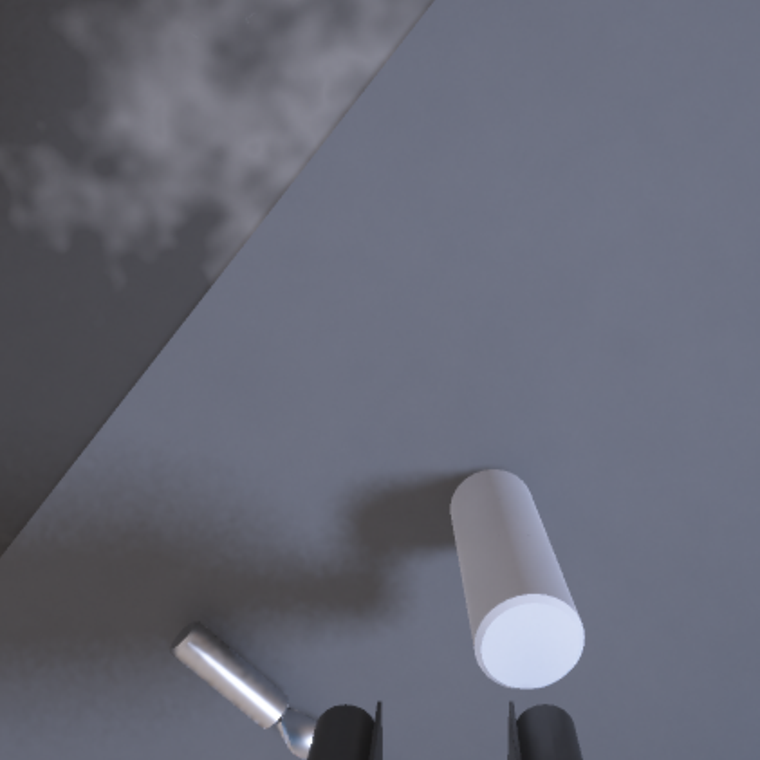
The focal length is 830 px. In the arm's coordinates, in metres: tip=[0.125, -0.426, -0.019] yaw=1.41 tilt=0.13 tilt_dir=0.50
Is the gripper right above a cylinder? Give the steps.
Cylinder: at (513, 583)
Spot straight below the gripper: (427, 570)
Error right in the picture ≈ 0.014 m
Error up in the picture ≈ 0.029 m
Picture right, in the arm's axes = (cos(yaw), sin(yaw)) = (cos(1.41), sin(1.41)) = (0.160, 0.987)
Picture up, in the arm's axes = (-sin(yaw), cos(yaw)) = (-0.987, 0.160)
Move = error right · picture right + error up · picture up = 0.014 · (0.160, 0.987) + 0.029 · (-0.987, 0.160) = (-0.026, 0.018) m
Target = tip + move = (0.125, -0.426) + (-0.026, 0.018) = (0.099, -0.408) m
Length of the move = √((-0.026)² + 0.018²) = 0.032 m
Lined up (within 0.02 m)? 0.032 ≥ 0.02, so no
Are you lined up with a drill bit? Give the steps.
Drill bit: at (248, 690)
Spot straight below the gripper: (427, 570)
Error right in the picture ≈ -0.048 m
Error up in the picture ≈ -0.028 m
Picture right, in the arm's axes = (cos(yaw), sin(yaw)) = (cos(1.41), sin(1.41)) = (0.160, 0.987)
Picture up, in the arm's axes = (-sin(yaw), cos(yaw)) = (-0.987, 0.160)
Move = error right · picture right + error up · picture up = -0.048 · (0.160, 0.987) + (-0.028) · (-0.987, 0.160) = (0.020, -0.052) m
Target = tip + move = (0.125, -0.426) + (0.020, -0.052) = (0.145, -0.478) m
Length of the move = √(0.020² + (-0.052)²) = 0.056 m
Lined up (within 0.02 m)? 0.056 ≥ 0.02, so no
